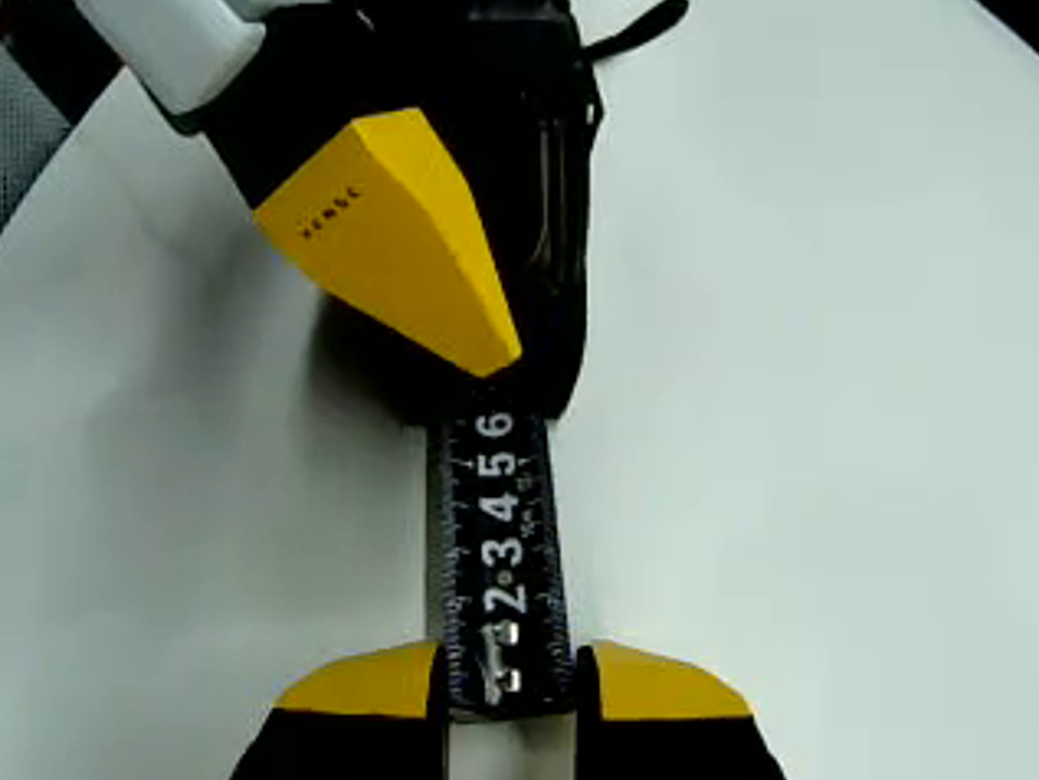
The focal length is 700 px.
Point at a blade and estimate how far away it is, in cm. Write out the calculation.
Position in the image: (499, 532)
Endpoints: (448, 569), (559, 559)
Size in the image = sqrt((559 - 448)^2 + (569 - 559)^2) = 111 px
Physical size: about 2.1 cm
Distance from the camera = focal length * physical size / size in the image = 700 * 2.1 / 111 = 13.2 cm
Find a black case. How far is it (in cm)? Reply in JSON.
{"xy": [539, 126], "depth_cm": 13.5}
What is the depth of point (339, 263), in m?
0.117
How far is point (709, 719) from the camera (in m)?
0.079
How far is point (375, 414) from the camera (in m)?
0.171
